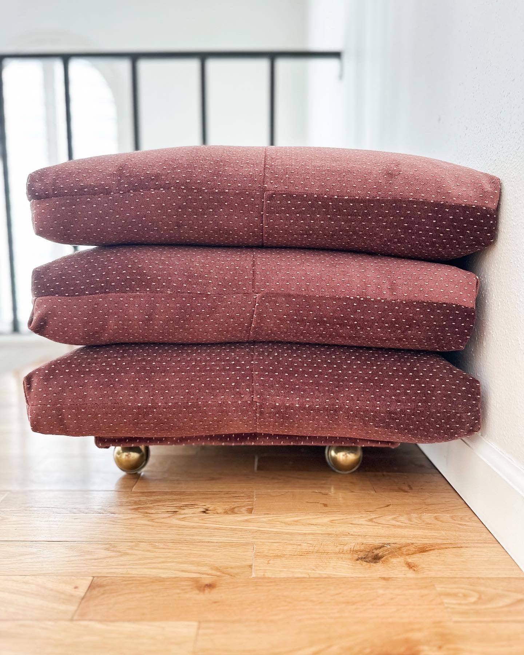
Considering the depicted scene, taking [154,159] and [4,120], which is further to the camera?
[4,120]

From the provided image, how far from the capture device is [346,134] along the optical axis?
1739 mm

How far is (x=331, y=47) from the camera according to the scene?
2033 mm

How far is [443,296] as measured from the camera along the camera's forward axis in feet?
2.09

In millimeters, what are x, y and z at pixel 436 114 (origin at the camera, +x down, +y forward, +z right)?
(-361, 831, 296)

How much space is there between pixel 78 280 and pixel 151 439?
9.9 inches

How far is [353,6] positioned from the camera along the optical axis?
152 centimetres

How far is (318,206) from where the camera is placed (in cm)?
64

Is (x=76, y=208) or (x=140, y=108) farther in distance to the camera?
(x=140, y=108)

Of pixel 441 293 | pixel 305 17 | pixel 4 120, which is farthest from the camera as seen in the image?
pixel 305 17

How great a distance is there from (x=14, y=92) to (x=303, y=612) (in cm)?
399

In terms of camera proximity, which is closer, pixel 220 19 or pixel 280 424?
pixel 280 424

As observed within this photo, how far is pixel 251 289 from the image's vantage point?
641 mm

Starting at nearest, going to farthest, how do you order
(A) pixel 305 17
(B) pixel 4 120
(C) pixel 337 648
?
(C) pixel 337 648
(B) pixel 4 120
(A) pixel 305 17

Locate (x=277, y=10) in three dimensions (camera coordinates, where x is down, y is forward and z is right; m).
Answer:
(-2.18, 3.37, 0.10)

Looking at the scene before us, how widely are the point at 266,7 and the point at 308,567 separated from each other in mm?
3752

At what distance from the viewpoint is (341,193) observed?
2.08 feet

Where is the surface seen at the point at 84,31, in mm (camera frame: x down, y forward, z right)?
(-2034, 3365, -1218)

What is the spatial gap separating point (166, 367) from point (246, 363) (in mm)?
109

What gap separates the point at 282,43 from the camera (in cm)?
339

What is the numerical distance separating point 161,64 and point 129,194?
10.7ft

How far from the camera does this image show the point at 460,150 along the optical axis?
2.44 feet

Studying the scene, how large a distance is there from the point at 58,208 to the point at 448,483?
0.68m
